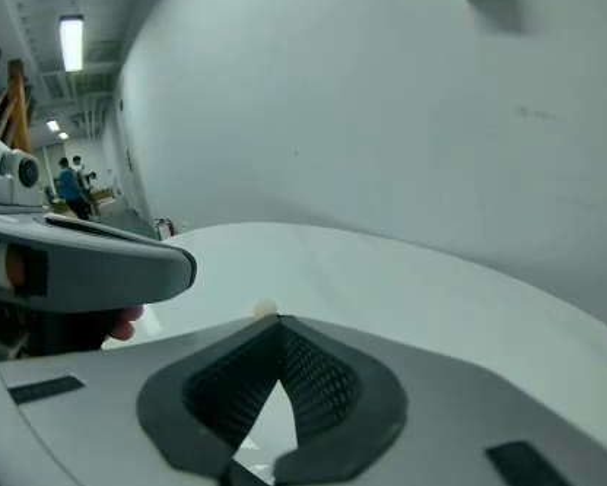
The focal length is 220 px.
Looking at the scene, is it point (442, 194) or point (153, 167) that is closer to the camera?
point (442, 194)

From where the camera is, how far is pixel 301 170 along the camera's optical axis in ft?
2.233

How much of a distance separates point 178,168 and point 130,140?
1.808m

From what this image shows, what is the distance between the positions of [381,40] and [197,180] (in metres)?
1.165

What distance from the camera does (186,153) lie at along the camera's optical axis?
1189 mm

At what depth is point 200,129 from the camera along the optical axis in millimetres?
981

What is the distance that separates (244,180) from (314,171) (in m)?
0.378

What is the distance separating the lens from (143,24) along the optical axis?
40.95 inches

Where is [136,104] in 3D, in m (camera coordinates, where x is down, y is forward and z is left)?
(-1.402, 1.633, 1.732)

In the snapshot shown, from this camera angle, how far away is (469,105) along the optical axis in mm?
339

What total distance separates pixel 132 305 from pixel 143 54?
2.348m

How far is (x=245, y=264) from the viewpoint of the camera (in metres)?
0.516

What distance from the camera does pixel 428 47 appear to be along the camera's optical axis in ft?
1.065

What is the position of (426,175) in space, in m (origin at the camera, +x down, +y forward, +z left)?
(-0.146, 0.458, -0.285)

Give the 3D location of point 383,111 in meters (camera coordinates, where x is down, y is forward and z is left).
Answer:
(-0.304, 0.453, -0.194)

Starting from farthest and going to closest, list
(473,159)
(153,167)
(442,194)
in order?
(153,167) → (442,194) → (473,159)

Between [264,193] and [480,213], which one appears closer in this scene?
[480,213]

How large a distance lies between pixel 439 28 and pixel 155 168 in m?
2.222

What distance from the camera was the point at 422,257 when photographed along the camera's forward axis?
1.605 feet

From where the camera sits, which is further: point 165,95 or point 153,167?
point 153,167

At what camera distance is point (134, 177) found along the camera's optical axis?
2528mm

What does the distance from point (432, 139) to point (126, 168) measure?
13.577ft

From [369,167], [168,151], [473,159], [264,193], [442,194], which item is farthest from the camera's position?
[168,151]
